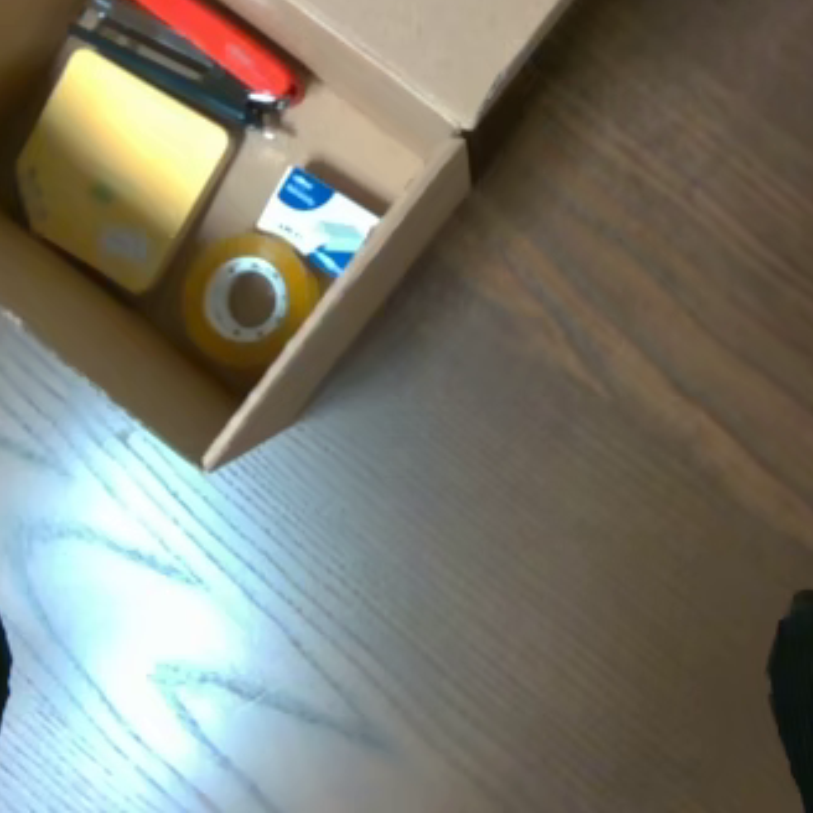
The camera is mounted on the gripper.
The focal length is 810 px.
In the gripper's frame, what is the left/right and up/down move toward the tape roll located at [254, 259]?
53mm left, then 28mm down

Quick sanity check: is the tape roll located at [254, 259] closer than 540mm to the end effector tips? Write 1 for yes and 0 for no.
1

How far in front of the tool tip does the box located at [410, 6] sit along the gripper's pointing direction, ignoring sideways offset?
188mm

